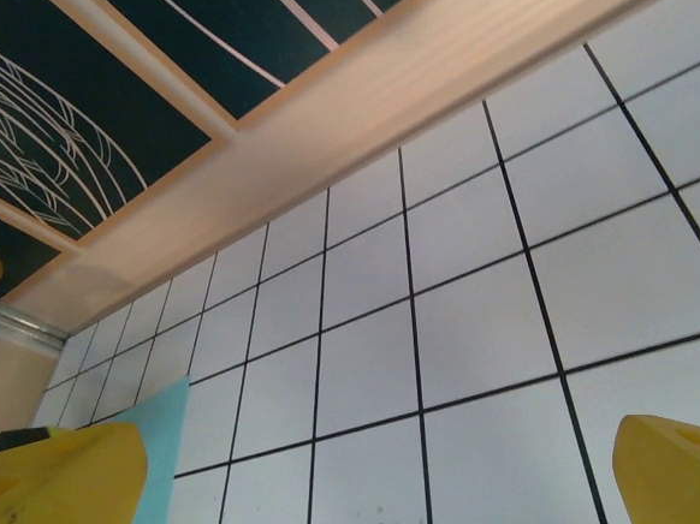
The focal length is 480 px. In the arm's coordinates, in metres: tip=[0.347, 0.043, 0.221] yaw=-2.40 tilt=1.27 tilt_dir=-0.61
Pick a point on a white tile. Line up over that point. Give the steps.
White tile: pixel (509, 487)
Going straight down, the gripper lands: below the picture
Gap right in the picture ~ -0.050 m
Gap up in the picture ~ 0.054 m
Picture right, in the arm's axes = (cos(yaw), sin(yaw)) = (cos(-2.40), sin(-2.40)) = (-0.737, -0.675)
Picture up, in the arm's axes = (-sin(yaw), cos(yaw)) = (0.675, -0.737)
Move = gap right * picture right + gap up * picture up = -0.050 * (-0.737, -0.675) + 0.054 * (0.675, -0.737) = (0.073, -0.006) m
New position = tip + move = (0.347, 0.043) + (0.073, -0.006) = (0.420, 0.037) m
Distance to move = sqrt(0.073**2 + (-0.006)**2) = 0.073 m
Lined up before the move (within 0.02 m)? 0.073 >= 0.02, so no
